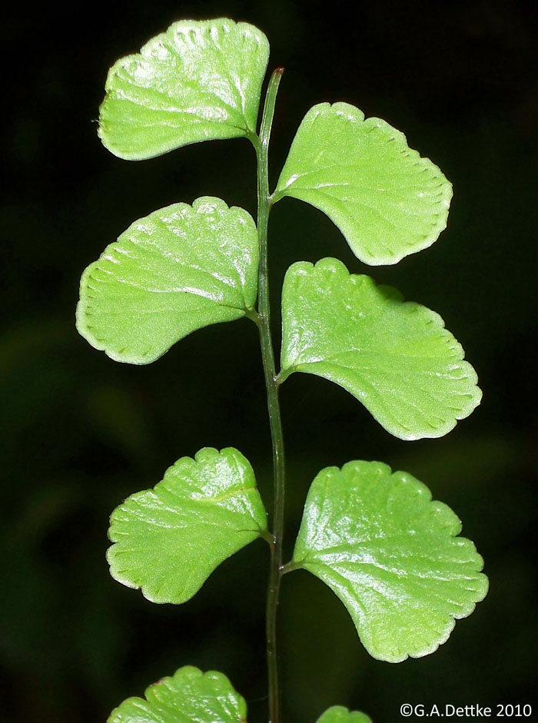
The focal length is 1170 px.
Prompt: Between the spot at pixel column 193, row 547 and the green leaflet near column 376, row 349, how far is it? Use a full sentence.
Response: The green leaflet near column 376, row 349 and the spot at pixel column 193, row 547 are 15 mm apart.

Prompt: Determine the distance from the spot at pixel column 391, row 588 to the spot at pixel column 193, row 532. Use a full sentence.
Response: The estimated distance from the spot at pixel column 193, row 532 to the spot at pixel column 391, row 588 is 11 mm.

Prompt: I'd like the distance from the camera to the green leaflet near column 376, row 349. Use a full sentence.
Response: From the viewpoint of this photo, the green leaflet near column 376, row 349 is 64 mm away.

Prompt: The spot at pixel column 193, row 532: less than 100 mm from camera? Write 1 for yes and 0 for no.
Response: 1

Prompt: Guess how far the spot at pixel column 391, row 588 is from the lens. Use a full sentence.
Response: Judging by eye, the spot at pixel column 391, row 588 is 65 mm from the camera.

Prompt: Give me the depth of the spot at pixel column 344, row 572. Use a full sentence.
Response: The spot at pixel column 344, row 572 lies at roughly 66 mm from the camera.

